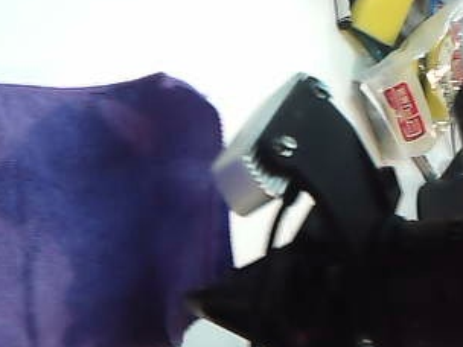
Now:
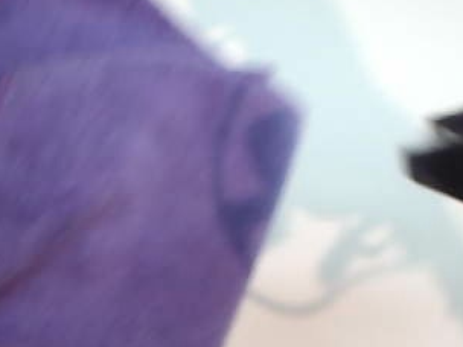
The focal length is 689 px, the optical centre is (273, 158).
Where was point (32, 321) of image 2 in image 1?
out of view
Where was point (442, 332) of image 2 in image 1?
out of view
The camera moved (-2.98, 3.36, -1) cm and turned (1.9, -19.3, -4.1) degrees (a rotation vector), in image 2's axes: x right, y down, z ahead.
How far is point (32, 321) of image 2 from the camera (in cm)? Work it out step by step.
Match in image 1: out of view, so can't triangulate
Depth ≈ 23.9 cm
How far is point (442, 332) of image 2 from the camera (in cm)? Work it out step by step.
Match in image 1: out of view, so can't triangulate
Depth ≈ 42.0 cm
